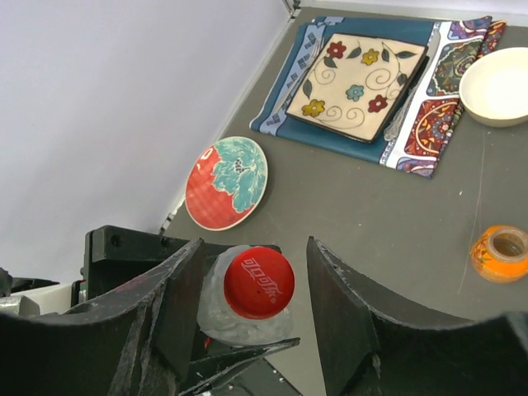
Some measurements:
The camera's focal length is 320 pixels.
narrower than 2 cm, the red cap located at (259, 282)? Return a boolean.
false
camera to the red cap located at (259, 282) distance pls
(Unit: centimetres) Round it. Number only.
14
